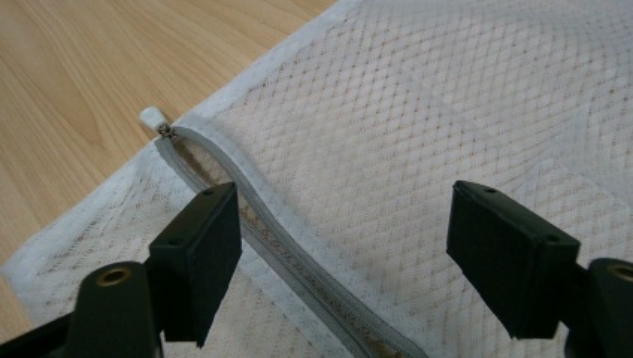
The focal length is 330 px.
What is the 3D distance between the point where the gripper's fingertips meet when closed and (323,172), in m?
0.041

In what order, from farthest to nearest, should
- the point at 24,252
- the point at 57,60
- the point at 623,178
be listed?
the point at 57,60 → the point at 623,178 → the point at 24,252

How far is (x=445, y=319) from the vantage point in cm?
12.3

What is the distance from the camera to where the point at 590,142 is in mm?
158

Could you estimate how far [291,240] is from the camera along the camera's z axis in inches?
5.27

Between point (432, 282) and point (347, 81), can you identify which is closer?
point (432, 282)

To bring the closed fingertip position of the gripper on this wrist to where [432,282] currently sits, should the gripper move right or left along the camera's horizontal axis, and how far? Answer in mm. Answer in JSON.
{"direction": "right", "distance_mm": 38}

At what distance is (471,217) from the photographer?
0.085 metres

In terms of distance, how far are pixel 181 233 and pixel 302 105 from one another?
113 mm

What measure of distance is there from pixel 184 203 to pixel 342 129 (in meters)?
0.081

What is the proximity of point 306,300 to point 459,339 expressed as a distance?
5.9cm

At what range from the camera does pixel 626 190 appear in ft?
0.482

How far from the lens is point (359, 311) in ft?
0.407

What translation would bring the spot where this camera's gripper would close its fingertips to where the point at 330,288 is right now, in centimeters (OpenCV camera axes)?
(-0.3, 3.7, 1.5)

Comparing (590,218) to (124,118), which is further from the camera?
(124,118)

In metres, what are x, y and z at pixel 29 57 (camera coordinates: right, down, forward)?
(-0.161, -0.068, 0.181)

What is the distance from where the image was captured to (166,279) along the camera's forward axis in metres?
0.065

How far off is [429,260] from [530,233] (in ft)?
0.233

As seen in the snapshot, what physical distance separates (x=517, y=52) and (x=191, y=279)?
0.200 meters

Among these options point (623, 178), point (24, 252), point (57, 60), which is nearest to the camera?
point (24, 252)

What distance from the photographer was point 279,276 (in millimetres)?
129

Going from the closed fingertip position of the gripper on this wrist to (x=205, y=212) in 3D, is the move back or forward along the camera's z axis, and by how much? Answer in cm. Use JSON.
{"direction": "back", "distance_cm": 3.5}

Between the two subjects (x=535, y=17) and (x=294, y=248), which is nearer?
(x=294, y=248)

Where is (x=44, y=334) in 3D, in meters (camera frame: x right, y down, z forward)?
(-0.049, 0.028, 0.058)

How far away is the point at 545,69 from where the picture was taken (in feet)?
0.575

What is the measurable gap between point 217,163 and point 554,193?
15.4 cm

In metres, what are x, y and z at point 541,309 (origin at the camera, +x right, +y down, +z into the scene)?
(0.048, 0.028, 0.068)
